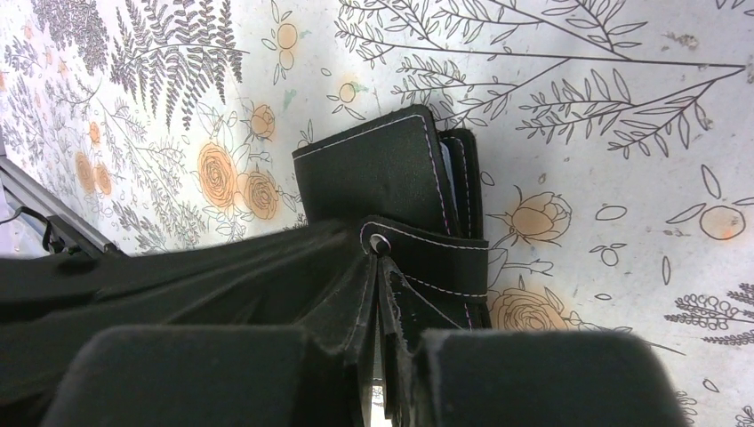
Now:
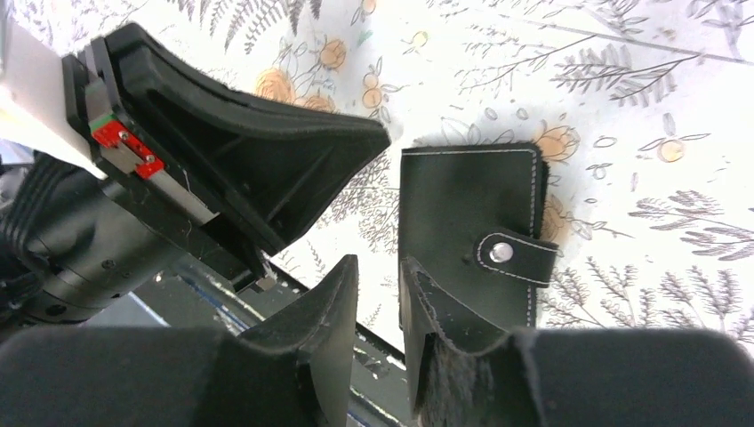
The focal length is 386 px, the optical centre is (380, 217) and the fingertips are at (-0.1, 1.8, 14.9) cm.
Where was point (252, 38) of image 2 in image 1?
[188, 112]
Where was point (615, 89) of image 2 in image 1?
[614, 134]
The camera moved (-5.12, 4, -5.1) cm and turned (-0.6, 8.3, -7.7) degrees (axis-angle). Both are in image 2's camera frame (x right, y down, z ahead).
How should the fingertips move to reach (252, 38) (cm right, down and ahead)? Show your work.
Same point in image 1: (188, 112)
Lens distortion: small
With the camera's turn undone = (188, 112) rotated by (0.6, -8.3, 7.7) degrees = (130, 67)
Parallax in x = 130 - 252 = -122 px
Pixels from centre = 130 - 380 = -250 px
Depth = (focal length * move right - pixels from centre * move ahead) / parallax = (386 * (-5.12) - (-250) * (-5.1)) / (-122) = (-1976.32 - 1275) / (-122) = -3251.32 / (-122) = 26.7 cm
Right of the camera = (x - centre x) * depth / focal length = (252 - 380) * 26.7 / 386 = -8.9 cm
Down from the camera = (y - centre y) * depth / focal length = (38 - 217) * 26.7 / 386 = -12.4 cm
Offset = (right, down, depth) - fingertips = (-8.9, -12.4, 26.7) - (-0.1, 1.8, 14.9) = (-8.8, -14.2, 11.8) cm
Between the fingers? no
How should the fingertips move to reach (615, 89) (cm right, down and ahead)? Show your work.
Same point in image 1: (614, 134)
Lens distortion: small
With the camera's turn undone = (614, 134) rotated by (0.6, -8.3, 7.7) degrees = (552, 162)
Parallax in y = 162 - 89 = 73 px
Pixels from centre = 162 - 217 = -55 px
Depth = (focal length * move down - pixels from centre * move ahead) / parallax = (386 * 4 - (-55) * (-5.1)) / 73 = (1544 - 280.5) / 73 = 1263.5 / 73 = 17.3 cm
Right of the camera ~ 10.7 cm
Down from the camera ~ -5.8 cm
Offset = (right, down, depth) - fingertips = (10.7, -5.8, 17.3) - (-0.1, 1.8, 14.9) = (10.8, -7.6, 2.4) cm
Between the fingers? no
